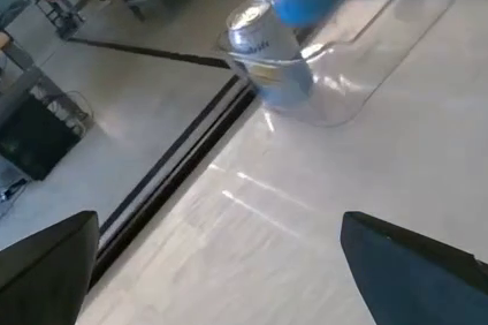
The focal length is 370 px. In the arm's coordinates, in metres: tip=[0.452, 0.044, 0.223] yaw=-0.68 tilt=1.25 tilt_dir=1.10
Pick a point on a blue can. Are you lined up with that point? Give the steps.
Blue can: pixel (269, 58)
Spot straight below the gripper: below the picture
Offset right in the picture ≈ 0.010 m
Offset up in the picture ≈ 0.315 m
Picture right, in the arm's axes = (cos(yaw), sin(yaw)) = (cos(-0.68), sin(-0.68)) = (0.778, -0.629)
Picture up, in the arm's axes = (-sin(yaw), cos(yaw)) = (0.629, 0.778)
Move = offset right × picture right + offset up × picture up = 0.010 × (0.778, -0.629) + 0.315 × (0.629, 0.778) = (0.206, 0.239) m
New position = tip + move = (0.452, 0.044) + (0.206, 0.239) = (0.658, 0.283) m
Distance to move = √(0.206² + 0.239²) = 0.316 m
Lined up (within 0.02 m)? 0.316 ≥ 0.02, so no
